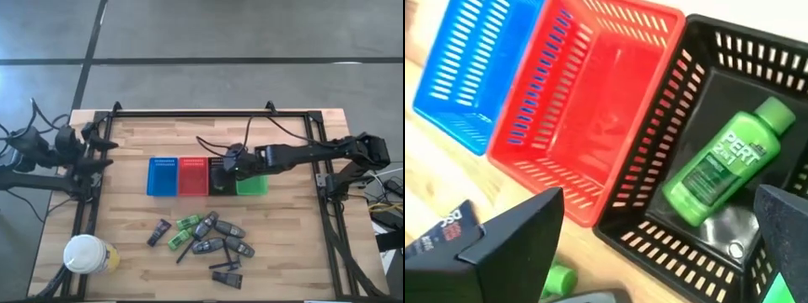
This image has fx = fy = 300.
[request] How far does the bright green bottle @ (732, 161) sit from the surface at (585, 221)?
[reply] About 0.103 m
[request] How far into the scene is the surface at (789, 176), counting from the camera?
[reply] About 0.192 m
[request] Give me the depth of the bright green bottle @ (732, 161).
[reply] About 0.187 m
